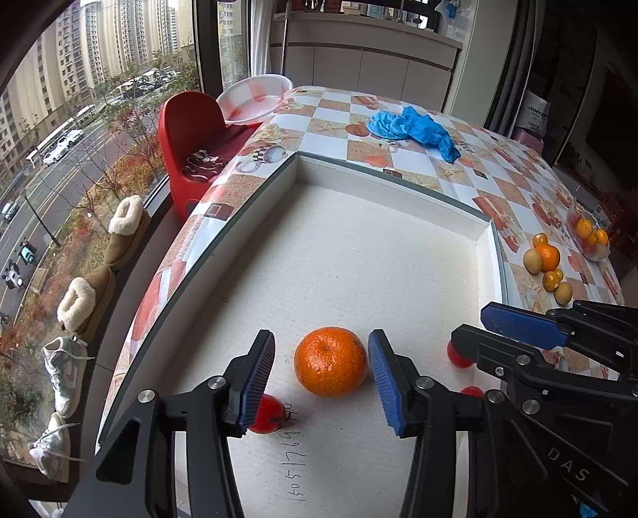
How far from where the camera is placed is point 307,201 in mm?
230

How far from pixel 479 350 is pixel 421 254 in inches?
4.66

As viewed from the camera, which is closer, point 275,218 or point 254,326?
point 254,326

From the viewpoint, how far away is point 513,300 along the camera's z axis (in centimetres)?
18.5

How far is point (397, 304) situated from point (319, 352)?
0.082 m

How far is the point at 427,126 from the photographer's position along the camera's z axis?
0.323 m

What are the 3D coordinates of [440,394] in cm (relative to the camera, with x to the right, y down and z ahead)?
(3.9, 4.1, 6.8)

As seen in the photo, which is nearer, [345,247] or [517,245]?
[345,247]

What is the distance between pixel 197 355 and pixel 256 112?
123.6 cm

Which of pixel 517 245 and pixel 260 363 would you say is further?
pixel 517 245

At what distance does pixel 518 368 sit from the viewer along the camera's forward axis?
0.232ft

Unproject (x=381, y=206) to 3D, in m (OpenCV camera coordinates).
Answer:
(0.059, -0.067, 0.236)

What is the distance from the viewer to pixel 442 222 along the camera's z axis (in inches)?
8.78

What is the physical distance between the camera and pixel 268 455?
0.109 metres

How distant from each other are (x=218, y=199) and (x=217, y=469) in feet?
0.754

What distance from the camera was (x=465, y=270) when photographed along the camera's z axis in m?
0.198

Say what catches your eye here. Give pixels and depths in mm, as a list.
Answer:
- mandarin [330, 367]: 111 mm
- blue cloth [415, 128]: 333 mm
- red chair [191, 136]: 670 mm
- cherry tomato [266, 414]: 106 mm
- white tray [383, 179]: 216 mm

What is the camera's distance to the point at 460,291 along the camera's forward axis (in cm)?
18.4
